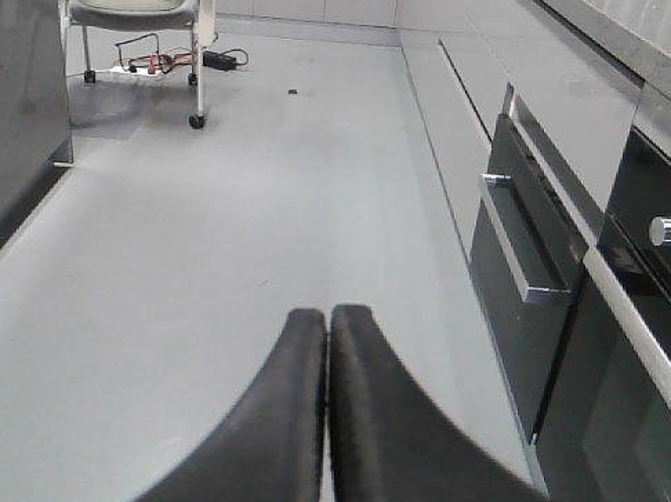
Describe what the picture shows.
A dark two-fingered gripper points forward over a smooth grey floor, with white cabinets and a black oven-like appliance with a silver handle on the right, and a wheeled chair and some cables in the back left.

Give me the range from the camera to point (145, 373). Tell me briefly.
It's 1.44 meters away.

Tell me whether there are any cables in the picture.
Yes, there are cables on the floor near the top left.

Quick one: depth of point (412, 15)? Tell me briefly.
I'd say 3.16 meters.

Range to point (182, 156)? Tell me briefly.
2.35 meters, roughly.

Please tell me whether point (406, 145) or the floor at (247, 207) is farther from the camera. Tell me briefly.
Point (406, 145) lies farther out.

